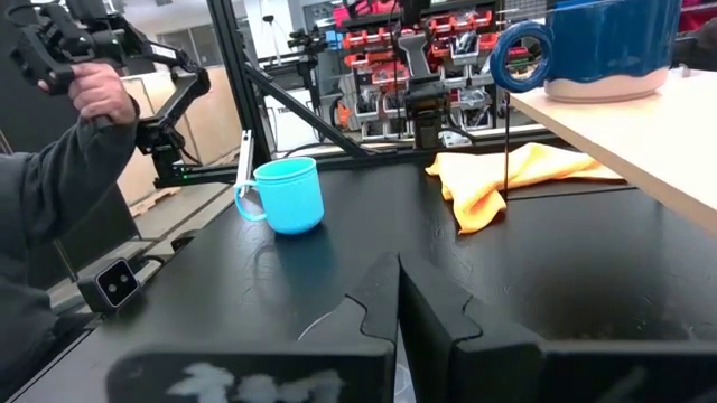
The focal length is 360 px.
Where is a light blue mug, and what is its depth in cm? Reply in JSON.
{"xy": [287, 185], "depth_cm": 47.9}
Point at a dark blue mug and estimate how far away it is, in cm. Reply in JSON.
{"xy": [606, 38], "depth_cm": 31.5}
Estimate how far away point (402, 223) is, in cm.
50.2
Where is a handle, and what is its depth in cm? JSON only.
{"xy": [527, 29], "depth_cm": 35.0}
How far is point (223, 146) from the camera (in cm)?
378.4
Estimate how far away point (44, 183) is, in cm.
52.8
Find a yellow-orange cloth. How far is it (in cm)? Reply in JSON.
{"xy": [541, 162], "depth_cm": 56.6}
